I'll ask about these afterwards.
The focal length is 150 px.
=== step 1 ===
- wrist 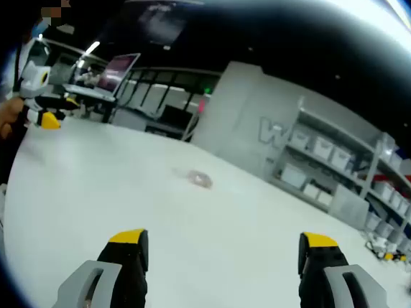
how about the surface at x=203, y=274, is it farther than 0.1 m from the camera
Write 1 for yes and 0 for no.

1

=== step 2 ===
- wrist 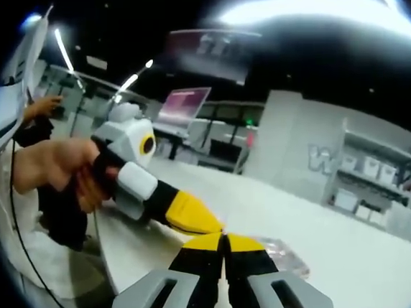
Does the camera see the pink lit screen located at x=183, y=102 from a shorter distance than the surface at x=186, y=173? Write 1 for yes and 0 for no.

0

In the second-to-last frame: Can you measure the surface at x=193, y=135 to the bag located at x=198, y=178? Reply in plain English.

Estimated: 2.77 m.

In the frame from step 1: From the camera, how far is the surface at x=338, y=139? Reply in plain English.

The camera is 1.87 m from the surface at x=338, y=139.

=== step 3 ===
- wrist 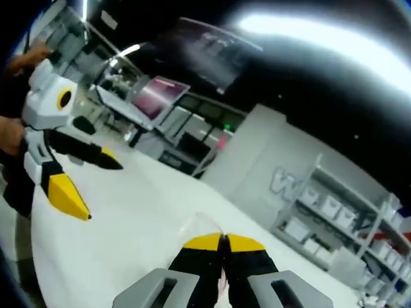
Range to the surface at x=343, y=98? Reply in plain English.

The depth is 1.54 m.

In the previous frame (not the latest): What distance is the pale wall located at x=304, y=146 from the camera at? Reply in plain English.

Close to 2.46 m.

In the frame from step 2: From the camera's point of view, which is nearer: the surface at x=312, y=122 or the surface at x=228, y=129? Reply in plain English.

Closer: the surface at x=312, y=122

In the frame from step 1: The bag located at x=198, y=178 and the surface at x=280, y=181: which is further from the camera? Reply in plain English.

The surface at x=280, y=181, by depth.

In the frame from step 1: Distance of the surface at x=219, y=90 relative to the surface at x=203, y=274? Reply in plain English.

Approximately 3.27 m.

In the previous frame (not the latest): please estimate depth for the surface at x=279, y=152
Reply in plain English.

About 2.69 m.

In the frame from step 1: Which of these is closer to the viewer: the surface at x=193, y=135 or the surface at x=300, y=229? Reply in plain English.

The surface at x=300, y=229, I think.

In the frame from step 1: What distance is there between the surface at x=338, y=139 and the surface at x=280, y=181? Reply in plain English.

About 1.37 m, straight-line.

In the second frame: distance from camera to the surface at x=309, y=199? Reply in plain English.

That's 2.18 m.

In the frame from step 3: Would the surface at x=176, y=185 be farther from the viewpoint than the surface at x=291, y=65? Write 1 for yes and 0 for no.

0

